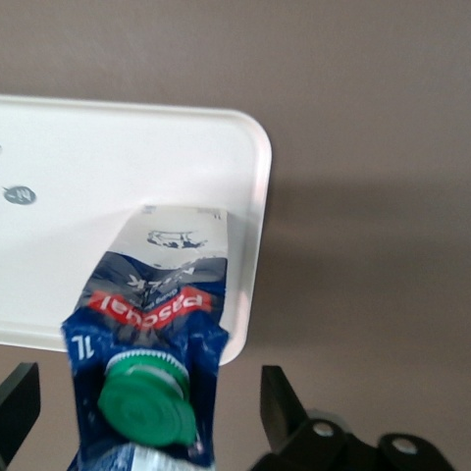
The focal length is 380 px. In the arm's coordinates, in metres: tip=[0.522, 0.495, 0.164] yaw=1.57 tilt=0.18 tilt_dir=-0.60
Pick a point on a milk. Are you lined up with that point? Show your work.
Milk: pixel (153, 338)
Spot straight below the gripper: (154, 375)
Offset right in the image ≈ 0.002 m
Offset up in the image ≈ 0.026 m
Image right, in the arm's axes = (cos(yaw), sin(yaw)) = (cos(1.57), sin(1.57)) = (0.001, 1.000)
Image up, in the arm's axes = (-sin(yaw), cos(yaw)) = (-1.000, 0.001)
Move = offset right · image right + offset up · image up = 0.002 · (0.001, 1.000) + 0.026 · (-1.000, 0.001) = (-0.026, 0.002) m
New position = tip + move = (0.522, 0.495) + (-0.026, 0.002) = (0.496, 0.497) m
Distance to move = √((-0.026)² + 0.002²) = 0.026 m
Lined up (within 0.02 m)? 0.026 ≥ 0.02, so no
